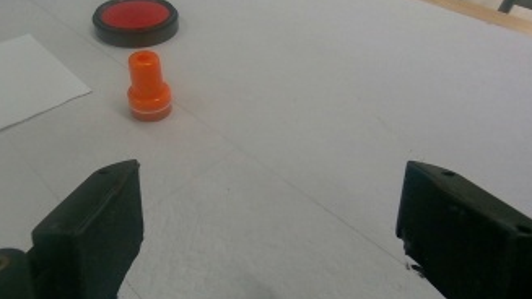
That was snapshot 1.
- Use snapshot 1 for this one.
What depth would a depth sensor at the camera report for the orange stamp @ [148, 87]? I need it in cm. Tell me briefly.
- Seen from the camera, the orange stamp @ [148, 87] lies at a depth of 20.3 cm.
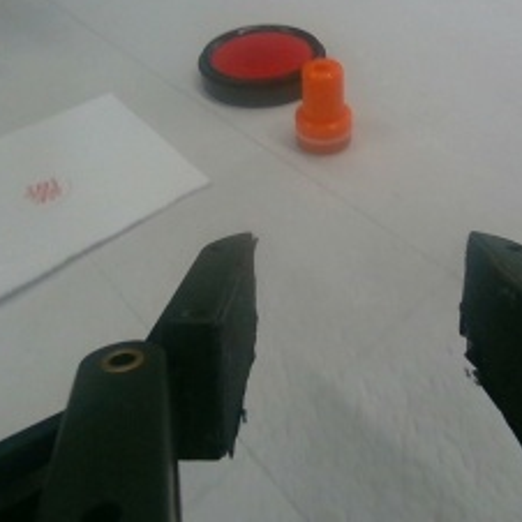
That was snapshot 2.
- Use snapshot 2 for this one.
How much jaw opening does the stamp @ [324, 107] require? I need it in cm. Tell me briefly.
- For the stamp @ [324, 107], the width is 2.3 cm.
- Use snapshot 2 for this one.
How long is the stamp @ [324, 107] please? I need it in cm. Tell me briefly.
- Measured end to end, the stamp @ [324, 107] is approximately 4.0 cm.
